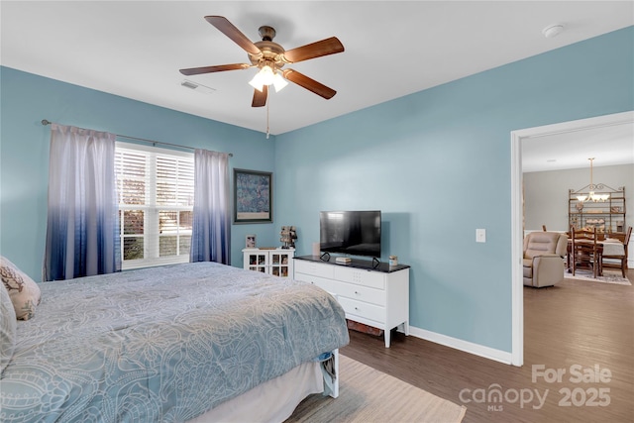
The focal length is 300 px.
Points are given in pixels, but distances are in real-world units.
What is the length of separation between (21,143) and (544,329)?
223 inches

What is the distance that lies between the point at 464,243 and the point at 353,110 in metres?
2.08

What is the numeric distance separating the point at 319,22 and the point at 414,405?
2707 millimetres

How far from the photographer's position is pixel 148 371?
1196 millimetres

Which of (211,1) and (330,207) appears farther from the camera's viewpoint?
(330,207)

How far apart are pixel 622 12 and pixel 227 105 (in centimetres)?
349

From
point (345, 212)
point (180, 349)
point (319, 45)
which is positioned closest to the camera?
point (180, 349)

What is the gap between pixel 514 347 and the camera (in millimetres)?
2557

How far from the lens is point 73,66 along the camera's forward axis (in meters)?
2.64

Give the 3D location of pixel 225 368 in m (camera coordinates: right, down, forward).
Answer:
(-0.44, 0.76, 1.43)

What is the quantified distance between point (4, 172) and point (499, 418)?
4.39m

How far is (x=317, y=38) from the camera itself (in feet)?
7.31

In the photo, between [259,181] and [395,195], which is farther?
[259,181]

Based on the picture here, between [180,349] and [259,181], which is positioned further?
[259,181]

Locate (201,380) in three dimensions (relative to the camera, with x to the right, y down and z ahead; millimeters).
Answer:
(-521, 765, 1340)

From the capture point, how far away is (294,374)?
6.14ft

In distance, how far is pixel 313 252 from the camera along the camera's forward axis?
4.00 metres

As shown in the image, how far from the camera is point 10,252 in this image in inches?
106

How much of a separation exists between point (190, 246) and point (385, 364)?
269 cm

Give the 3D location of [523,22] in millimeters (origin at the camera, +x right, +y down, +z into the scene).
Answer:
(1427, -1307, 2049)

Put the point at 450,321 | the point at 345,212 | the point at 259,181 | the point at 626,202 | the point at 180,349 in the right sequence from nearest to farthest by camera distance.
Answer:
1. the point at 180,349
2. the point at 450,321
3. the point at 345,212
4. the point at 259,181
5. the point at 626,202

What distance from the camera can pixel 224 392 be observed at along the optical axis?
1.42m

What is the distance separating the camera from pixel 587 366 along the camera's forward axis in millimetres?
2539
